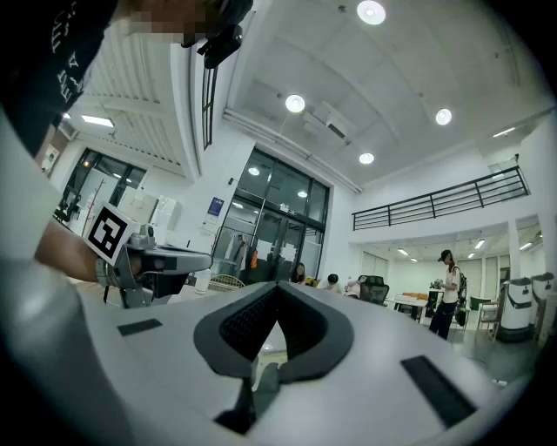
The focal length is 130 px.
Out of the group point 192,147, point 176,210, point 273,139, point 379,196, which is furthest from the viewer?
point 379,196

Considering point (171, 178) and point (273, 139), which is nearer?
point (171, 178)

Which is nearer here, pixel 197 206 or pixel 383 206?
pixel 197 206

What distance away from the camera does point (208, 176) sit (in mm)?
3132

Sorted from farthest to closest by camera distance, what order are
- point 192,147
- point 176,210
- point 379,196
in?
point 379,196, point 176,210, point 192,147

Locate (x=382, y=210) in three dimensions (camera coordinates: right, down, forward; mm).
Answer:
(3761, -283, 4098)

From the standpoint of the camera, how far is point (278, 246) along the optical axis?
3.929 m

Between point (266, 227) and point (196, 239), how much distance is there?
193.6 cm

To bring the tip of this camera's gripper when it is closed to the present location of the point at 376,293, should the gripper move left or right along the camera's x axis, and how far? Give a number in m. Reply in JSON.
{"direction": "right", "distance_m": 1.621}

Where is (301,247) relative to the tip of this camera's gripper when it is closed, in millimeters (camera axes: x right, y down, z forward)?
(728, 920, 4116)

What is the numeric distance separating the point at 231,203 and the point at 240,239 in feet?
3.710

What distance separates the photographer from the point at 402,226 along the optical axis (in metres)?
3.166

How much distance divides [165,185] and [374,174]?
710.6cm

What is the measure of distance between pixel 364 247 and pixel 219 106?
24.289 feet

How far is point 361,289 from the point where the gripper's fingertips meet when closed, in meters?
2.645

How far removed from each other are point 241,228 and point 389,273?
831.6cm

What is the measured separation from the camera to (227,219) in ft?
11.393

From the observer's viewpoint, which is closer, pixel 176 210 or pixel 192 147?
pixel 192 147

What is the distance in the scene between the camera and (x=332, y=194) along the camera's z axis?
5038mm

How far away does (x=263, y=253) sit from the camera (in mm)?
3705

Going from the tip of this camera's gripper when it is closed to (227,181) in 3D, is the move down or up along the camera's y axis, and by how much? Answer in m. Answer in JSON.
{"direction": "up", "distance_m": 1.034}

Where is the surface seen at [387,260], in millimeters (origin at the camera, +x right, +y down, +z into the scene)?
(6459, 2557, 6366)

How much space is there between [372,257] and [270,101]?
26.168 feet

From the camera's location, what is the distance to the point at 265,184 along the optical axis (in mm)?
4165

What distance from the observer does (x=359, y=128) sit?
12.232 ft

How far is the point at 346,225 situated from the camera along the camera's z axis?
4.986 m

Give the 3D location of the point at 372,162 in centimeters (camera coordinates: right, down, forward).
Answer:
(398.4, -239.9, 474.7)
